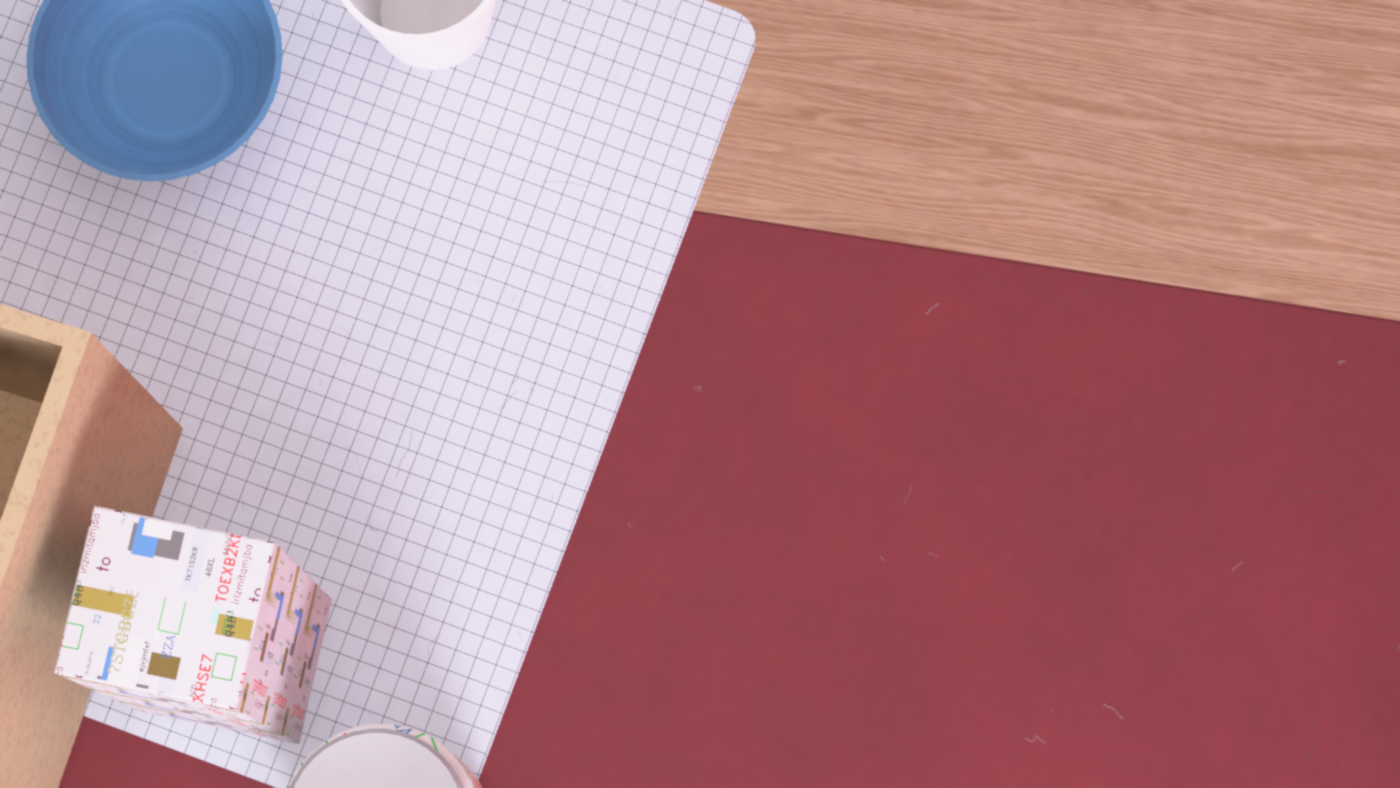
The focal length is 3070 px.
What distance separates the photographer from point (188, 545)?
3.947 ft

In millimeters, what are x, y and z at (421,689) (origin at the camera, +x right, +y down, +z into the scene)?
(-126, 134, 1389)

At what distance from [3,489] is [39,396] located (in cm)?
5.0

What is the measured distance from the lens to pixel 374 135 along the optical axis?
143.6cm

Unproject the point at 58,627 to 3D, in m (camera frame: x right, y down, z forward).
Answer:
(-0.270, 0.098, 1.289)

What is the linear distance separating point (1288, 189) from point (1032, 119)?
0.21 metres

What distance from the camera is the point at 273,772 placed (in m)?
1.38

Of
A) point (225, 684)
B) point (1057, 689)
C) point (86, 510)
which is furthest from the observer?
point (1057, 689)

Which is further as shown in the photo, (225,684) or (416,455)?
(416,455)

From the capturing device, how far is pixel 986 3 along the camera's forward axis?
243.1 centimetres

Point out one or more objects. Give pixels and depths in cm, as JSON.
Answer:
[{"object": "bowl", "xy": [153, 80], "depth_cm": 143.6}]

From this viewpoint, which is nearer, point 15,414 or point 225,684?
point 225,684

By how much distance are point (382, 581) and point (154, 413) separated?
5.24 inches

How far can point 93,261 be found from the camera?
1425 millimetres

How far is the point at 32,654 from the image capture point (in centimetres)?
125.9

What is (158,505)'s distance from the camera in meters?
1.40

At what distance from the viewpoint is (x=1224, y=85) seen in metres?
2.42

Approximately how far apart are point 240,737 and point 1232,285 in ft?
3.96
